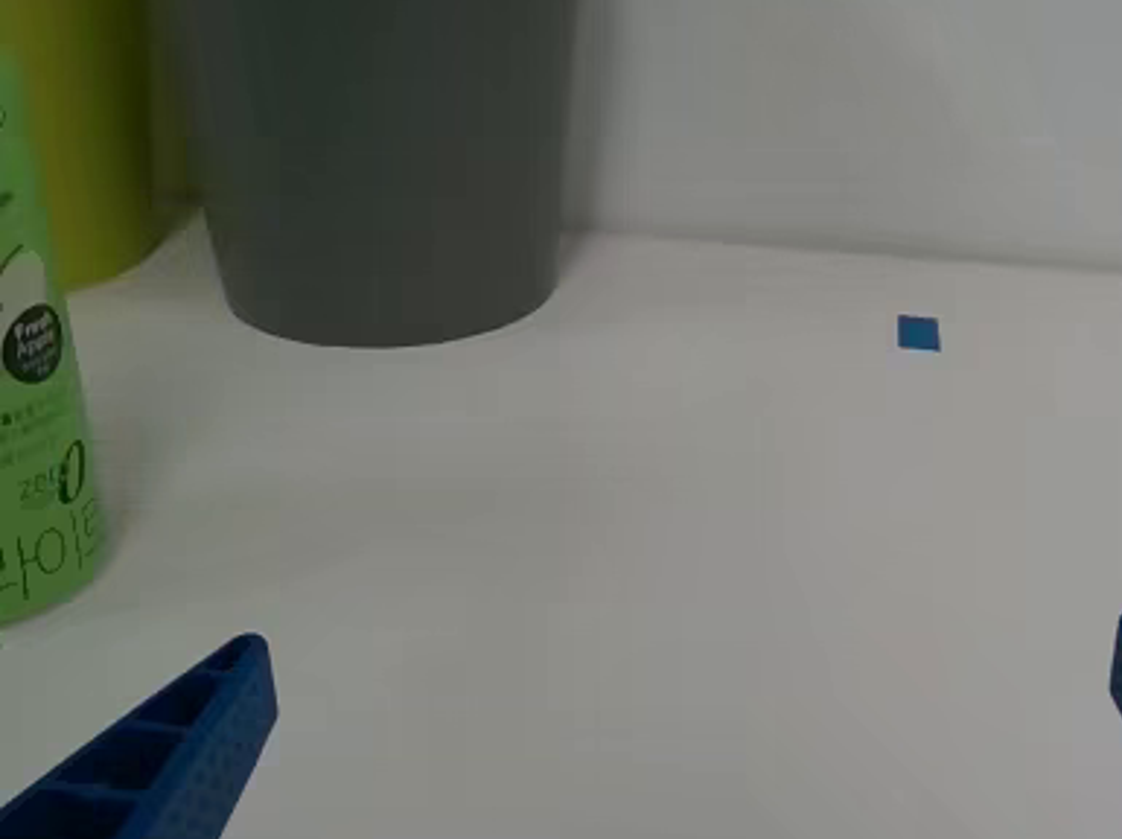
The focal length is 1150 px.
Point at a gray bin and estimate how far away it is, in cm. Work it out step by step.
Pixel: (371, 36)
Endpoints: (176, 50), (569, 70)
Apparent size = sqrt((569 - 176)^2 + (70 - 50)^2) = 394 px
Physical size: about 15.9 cm
Distance from the camera = focal length * physical size / apparent size = 1150 * 15.9 / 394 = 46.4 cm
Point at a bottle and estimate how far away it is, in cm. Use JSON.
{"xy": [51, 514], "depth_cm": 31.6}
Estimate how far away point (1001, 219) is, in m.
0.637
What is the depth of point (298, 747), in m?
0.285
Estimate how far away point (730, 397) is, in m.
0.473
